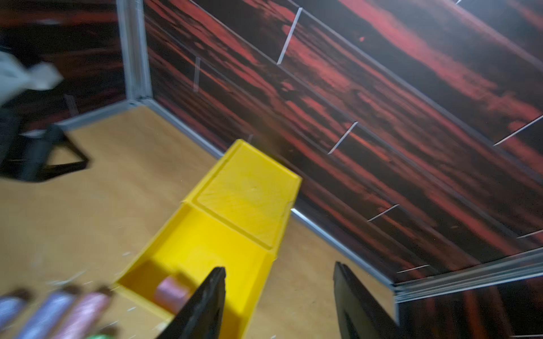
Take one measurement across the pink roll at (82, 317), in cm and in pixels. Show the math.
Physical size ≈ 4.4 cm
Opposite edges: (72, 310), (93, 325)
Apparent size = √((93 − 72)² + (325 − 310)²) = 26 px
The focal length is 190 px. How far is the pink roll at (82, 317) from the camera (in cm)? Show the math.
Distance = focal length × physical size ÷ apparent size = 190 × 4.4 ÷ 26 = 32.2 cm
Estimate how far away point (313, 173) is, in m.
0.582
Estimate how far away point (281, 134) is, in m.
0.554
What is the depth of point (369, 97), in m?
0.406
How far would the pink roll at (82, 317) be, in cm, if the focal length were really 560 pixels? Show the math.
Distance = focal length × physical size ÷ apparent size = 560 × 4.4 ÷ 26 = 94.8 cm
